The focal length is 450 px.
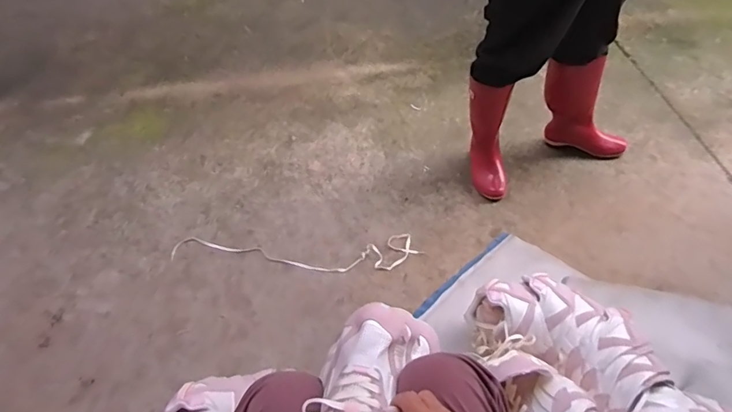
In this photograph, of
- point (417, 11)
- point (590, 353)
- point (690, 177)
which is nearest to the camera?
point (590, 353)

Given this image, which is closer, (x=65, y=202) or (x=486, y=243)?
(x=486, y=243)

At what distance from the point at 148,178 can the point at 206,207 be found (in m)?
0.287

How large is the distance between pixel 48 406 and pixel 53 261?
43.8cm

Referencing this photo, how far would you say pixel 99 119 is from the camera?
74.87 inches

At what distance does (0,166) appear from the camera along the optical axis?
1.656m

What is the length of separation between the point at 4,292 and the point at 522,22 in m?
1.547

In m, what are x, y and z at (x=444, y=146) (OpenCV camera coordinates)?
(0.258, -0.197, 1.480)

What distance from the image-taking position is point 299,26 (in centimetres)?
213.5

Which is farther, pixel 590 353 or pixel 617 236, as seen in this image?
pixel 617 236

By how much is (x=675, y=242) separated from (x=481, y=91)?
62.8cm

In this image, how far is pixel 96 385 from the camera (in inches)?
41.67

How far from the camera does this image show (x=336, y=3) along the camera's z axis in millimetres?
2349

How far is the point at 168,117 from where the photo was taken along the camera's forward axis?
1781 millimetres

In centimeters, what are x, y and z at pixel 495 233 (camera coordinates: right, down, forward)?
(34.7, 7.5, 120.6)

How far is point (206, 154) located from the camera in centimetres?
160.8

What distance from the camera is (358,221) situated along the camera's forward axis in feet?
4.246

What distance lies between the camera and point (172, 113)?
70.76 inches

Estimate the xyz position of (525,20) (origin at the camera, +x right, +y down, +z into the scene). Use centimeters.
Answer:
(32.1, -37.4, 90.4)

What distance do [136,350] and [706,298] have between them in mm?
1351

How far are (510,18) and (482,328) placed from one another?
2.113 ft

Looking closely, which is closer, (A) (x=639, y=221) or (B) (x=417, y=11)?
(A) (x=639, y=221)

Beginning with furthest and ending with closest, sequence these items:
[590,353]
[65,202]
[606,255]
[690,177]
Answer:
[65,202] > [690,177] > [606,255] > [590,353]
